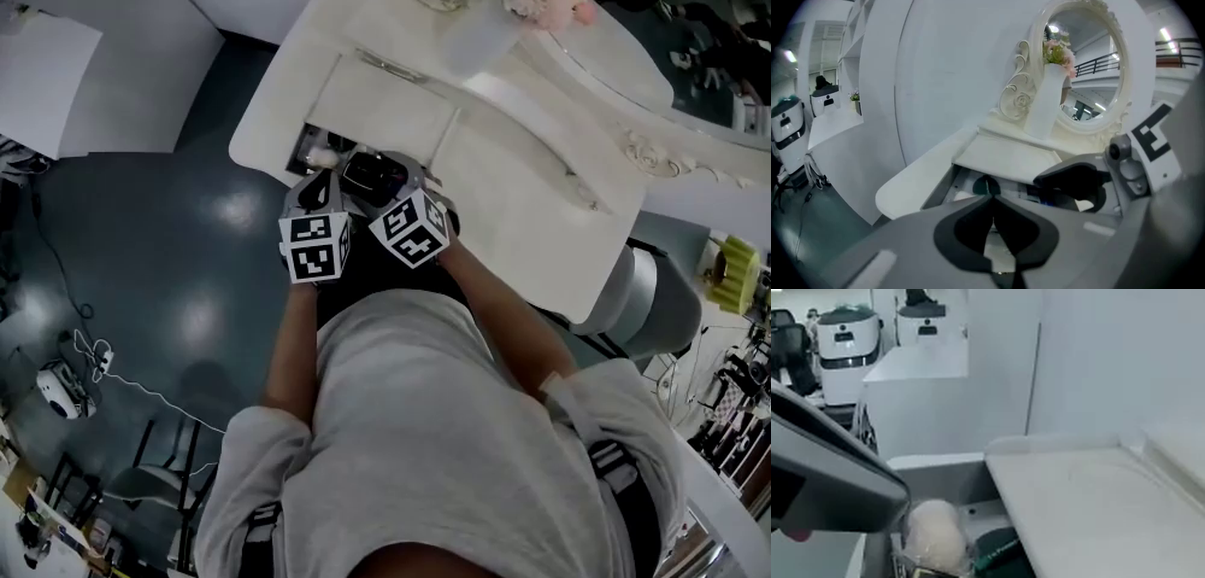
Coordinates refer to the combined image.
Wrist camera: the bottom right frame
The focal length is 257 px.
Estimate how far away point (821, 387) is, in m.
2.087
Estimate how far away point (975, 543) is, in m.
0.202
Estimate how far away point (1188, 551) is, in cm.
11.6
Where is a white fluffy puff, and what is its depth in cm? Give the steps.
Pixel: (934, 532)
Edges: (905, 536), (968, 536)
Size in pixels = 968 − 905 = 63 px
Actual size ≈ 4.6 cm
Depth = focal length × actual size / size in pixels = 257 × 4.6 / 63 = 18.8 cm
